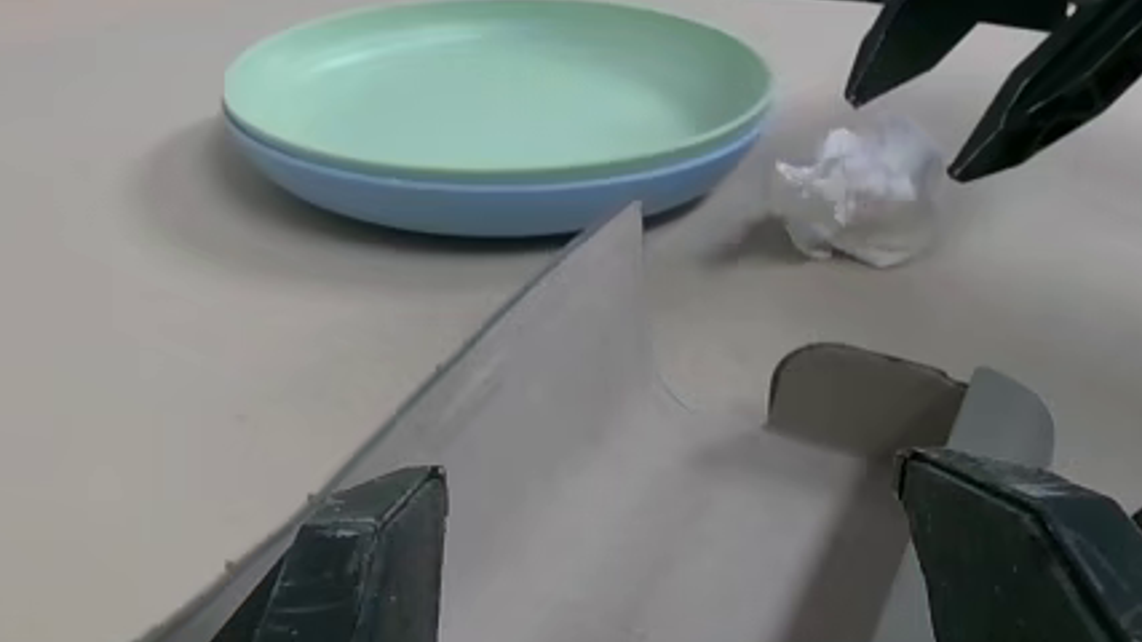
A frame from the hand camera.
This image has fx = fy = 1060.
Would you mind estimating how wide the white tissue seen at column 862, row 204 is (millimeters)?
46 mm
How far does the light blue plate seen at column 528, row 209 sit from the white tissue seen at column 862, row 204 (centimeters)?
9.6 cm
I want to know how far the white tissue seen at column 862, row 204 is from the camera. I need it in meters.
0.298 m
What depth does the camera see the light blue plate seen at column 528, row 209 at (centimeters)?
30.7 cm
